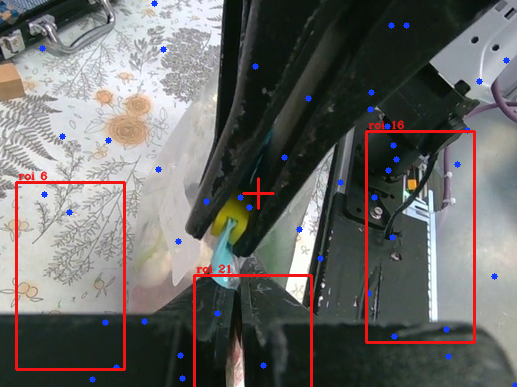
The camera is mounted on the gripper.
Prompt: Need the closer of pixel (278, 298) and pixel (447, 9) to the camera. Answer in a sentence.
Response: When pixel (278, 298) and pixel (447, 9) are compared by distance to the camera, the closer is pixel (447, 9).

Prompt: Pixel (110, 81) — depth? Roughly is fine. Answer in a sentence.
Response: Seen from the camera, pixel (110, 81) lies at a depth of 457 mm.

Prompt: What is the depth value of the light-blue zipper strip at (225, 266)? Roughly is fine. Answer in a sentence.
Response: The light-blue zipper strip at (225, 266) sits 103 mm from the camera.

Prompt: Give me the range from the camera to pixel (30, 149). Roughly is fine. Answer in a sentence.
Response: The distance from the camera to pixel (30, 149) comes out to 374 mm.

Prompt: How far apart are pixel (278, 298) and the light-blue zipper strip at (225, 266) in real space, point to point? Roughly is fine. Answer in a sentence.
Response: The vector from pixel (278, 298) to the light-blue zipper strip at (225, 266) has a length of 19 mm.

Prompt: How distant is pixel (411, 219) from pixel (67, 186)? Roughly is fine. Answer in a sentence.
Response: The vector from pixel (67, 186) to pixel (411, 219) has a length of 384 mm.

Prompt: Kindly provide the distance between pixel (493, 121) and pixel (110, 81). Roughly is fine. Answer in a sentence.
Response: The direct distance between pixel (493, 121) and pixel (110, 81) works out to 594 mm.

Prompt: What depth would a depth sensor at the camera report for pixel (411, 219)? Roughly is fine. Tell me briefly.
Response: Pixel (411, 219) is at a depth of 467 mm.

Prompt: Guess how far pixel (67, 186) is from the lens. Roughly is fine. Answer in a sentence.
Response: From the viewpoint of this photo, pixel (67, 186) is 363 mm away.

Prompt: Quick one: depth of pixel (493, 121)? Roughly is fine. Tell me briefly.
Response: Looking through the camera, pixel (493, 121) is about 644 mm away.

